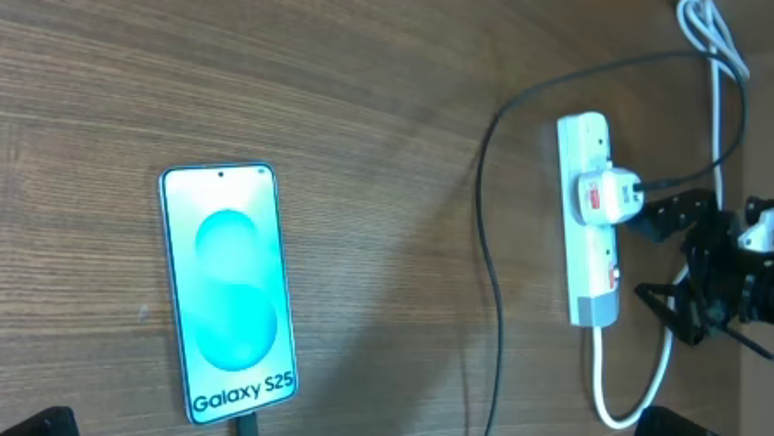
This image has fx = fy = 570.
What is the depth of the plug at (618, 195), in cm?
53.4
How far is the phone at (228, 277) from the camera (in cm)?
33.7
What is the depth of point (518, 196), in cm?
51.0
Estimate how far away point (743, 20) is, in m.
0.752
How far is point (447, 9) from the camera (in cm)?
45.9
